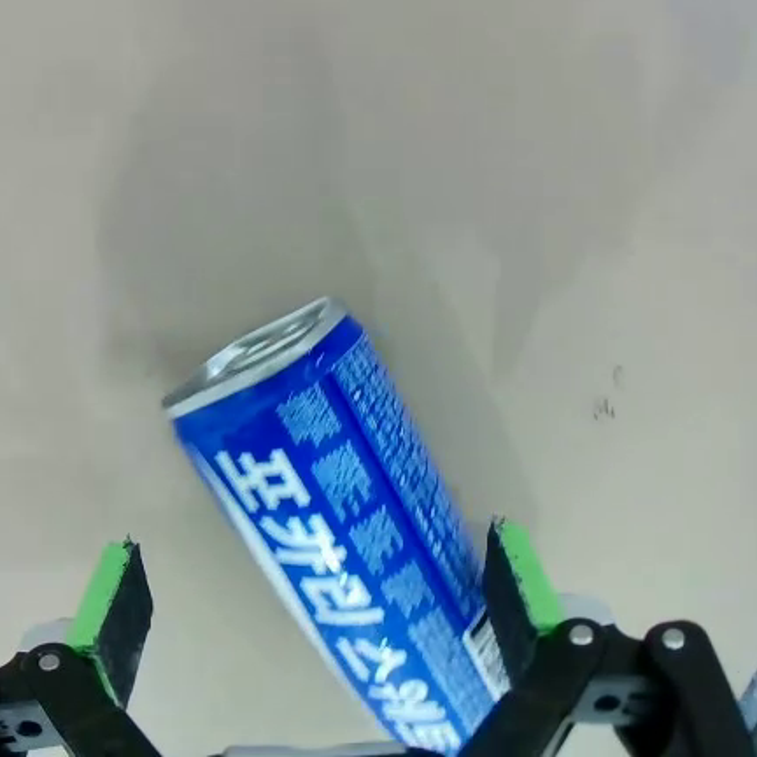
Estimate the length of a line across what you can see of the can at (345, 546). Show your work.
Real span ≈ 4.9 cm
Edges: (275, 587), (446, 488)
Span in the image = √((446 − 275)² + (587 − 488)²) = 198 px
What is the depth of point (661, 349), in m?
0.20
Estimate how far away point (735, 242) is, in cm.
19.2
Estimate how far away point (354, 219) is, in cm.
17.6
